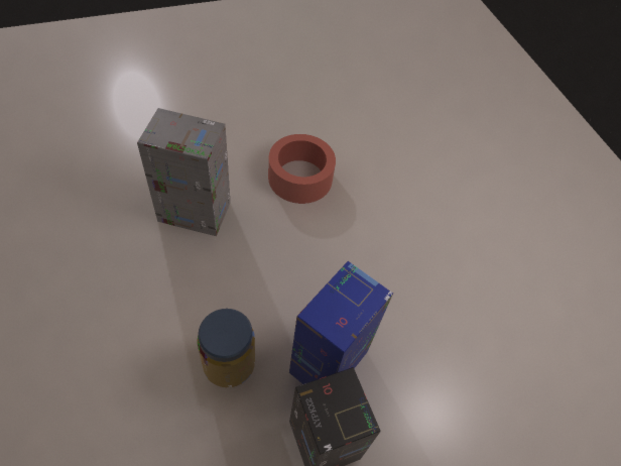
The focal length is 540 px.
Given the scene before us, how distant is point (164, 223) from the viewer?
0.808 m

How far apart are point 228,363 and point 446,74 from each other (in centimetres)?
73.9

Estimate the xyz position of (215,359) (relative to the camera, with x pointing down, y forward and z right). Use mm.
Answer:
(142, 605, -107)

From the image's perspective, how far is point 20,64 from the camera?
0.979 metres

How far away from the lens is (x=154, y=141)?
673 millimetres

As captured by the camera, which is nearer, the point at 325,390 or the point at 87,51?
the point at 325,390

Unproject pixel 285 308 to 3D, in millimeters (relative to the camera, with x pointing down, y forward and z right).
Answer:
(104, 747, -34)

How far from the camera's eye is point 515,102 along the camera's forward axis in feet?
3.384

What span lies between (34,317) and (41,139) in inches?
12.73

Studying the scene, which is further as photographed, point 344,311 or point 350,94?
point 350,94

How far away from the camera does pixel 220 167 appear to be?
73.0 cm

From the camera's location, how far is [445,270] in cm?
80.3

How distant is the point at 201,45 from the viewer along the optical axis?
3.442 feet

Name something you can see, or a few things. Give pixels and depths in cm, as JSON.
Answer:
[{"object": "box", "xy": [338, 325], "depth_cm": 55.3}]

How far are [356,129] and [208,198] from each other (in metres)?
0.343

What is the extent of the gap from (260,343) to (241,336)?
0.107 meters

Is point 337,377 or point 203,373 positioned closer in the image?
point 337,377

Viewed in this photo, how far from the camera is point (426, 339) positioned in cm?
73.8
